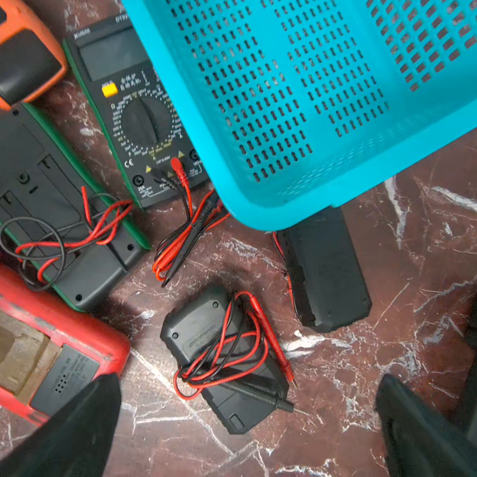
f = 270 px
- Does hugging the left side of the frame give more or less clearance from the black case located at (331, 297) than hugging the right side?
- more
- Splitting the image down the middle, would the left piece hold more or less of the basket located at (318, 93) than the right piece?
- less
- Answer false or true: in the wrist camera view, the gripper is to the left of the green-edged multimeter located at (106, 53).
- false
